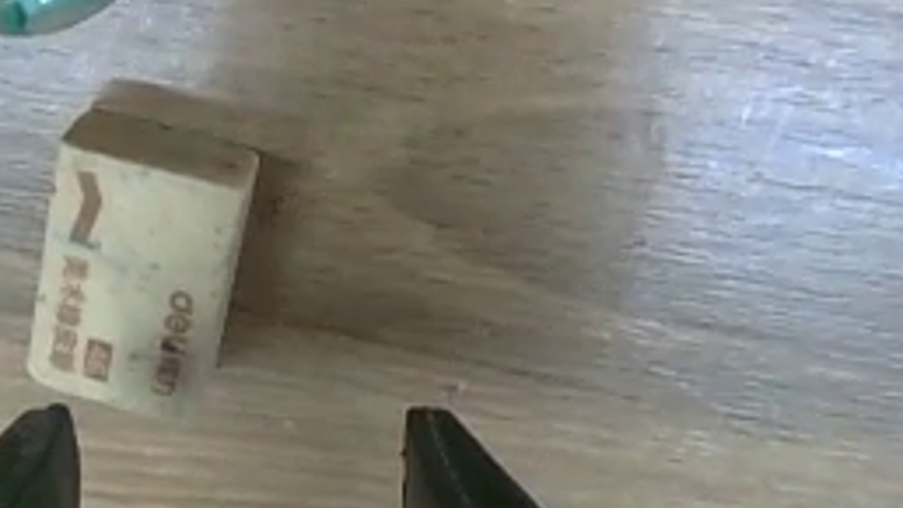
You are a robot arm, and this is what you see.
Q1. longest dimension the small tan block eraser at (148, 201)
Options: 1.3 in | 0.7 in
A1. 1.3 in

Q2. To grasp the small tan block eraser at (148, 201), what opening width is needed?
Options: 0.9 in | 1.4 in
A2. 0.9 in

